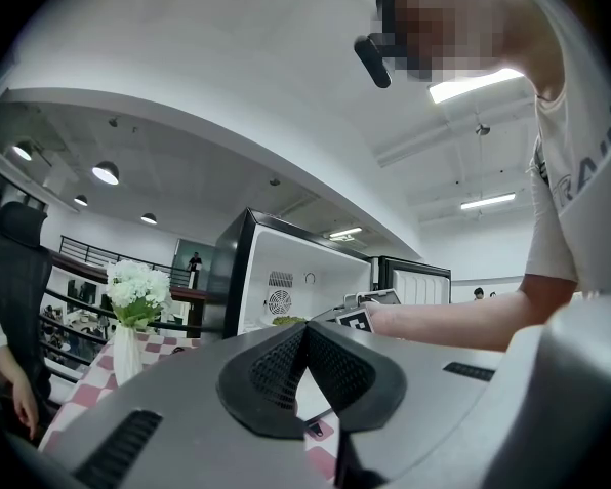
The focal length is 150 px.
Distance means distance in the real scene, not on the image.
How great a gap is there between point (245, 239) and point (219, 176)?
3320 millimetres

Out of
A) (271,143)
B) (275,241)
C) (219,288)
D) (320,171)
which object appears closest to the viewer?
(219,288)

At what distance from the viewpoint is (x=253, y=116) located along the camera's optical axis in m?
1.137

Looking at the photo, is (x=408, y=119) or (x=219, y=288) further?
(x=408, y=119)

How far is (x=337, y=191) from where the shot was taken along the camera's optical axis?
1.714 metres

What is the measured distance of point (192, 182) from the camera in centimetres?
287.3

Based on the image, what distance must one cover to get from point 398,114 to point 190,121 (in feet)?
8.739

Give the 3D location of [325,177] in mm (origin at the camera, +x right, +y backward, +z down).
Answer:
(218, -1613, -734)

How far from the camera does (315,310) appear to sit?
0.561 meters

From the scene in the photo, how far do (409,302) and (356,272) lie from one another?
211mm

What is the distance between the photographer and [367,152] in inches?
94.43

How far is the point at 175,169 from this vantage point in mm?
2452

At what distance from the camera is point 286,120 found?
4.515 feet

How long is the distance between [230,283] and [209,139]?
146.9 cm

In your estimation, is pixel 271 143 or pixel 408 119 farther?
pixel 408 119

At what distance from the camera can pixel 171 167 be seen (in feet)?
7.786

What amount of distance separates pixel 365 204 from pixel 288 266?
192.9cm

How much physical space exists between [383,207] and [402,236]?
924 millimetres

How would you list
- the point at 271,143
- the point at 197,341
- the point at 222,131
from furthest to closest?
the point at 271,143 → the point at 222,131 → the point at 197,341

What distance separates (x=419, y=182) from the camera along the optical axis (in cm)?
278.2

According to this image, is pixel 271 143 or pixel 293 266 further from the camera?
pixel 271 143

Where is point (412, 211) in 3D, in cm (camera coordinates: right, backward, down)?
(293.1, -369.4, -90.9)

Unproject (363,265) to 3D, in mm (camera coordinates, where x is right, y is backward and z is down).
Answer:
(176, -451, 62)
